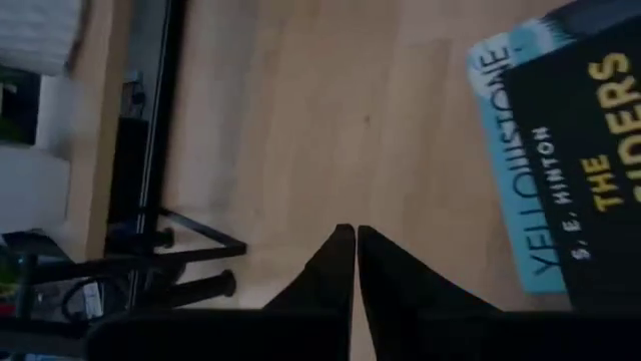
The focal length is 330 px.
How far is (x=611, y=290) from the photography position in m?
0.140

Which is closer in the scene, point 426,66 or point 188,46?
point 426,66

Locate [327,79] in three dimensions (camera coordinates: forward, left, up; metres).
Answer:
(0.290, -0.004, 0.093)

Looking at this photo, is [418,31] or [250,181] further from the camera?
[250,181]

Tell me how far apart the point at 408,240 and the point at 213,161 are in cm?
25.5

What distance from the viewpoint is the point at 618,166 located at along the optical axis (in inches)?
5.51

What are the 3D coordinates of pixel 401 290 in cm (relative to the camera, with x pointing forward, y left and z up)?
(6.4, -1.6, -2.1)

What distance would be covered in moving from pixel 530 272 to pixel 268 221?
225 mm

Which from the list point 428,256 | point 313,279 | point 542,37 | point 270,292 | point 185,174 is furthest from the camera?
point 185,174

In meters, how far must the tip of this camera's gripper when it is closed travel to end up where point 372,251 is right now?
0.025

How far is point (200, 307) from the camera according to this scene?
1.246 ft

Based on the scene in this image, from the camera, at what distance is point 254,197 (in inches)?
13.36

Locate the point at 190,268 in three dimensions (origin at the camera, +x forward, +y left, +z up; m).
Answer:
(0.398, 0.163, -0.104)

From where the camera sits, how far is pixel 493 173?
0.657 ft

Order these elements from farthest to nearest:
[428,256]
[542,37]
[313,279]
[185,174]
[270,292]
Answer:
[185,174] > [270,292] > [428,256] > [542,37] > [313,279]

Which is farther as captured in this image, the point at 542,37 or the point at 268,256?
the point at 268,256

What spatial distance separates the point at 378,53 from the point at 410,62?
0.031 metres

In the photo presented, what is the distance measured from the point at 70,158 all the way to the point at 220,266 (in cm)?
17.9

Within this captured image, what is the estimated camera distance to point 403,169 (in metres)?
0.240

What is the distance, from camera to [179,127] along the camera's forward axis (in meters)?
0.441

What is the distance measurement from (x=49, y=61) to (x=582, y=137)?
0.352m

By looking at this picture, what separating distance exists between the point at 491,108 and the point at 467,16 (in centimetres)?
7.2

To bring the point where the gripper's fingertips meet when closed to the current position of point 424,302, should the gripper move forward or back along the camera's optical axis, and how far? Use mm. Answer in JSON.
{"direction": "back", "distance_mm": 50}

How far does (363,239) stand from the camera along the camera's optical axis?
0.305 feet

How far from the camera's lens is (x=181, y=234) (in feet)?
1.387

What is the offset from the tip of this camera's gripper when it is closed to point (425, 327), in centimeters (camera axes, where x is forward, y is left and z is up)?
(-5.7, -0.7, -0.5)

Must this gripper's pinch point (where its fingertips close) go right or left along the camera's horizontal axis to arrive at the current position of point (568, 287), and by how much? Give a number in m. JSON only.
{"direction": "right", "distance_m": 0.104}
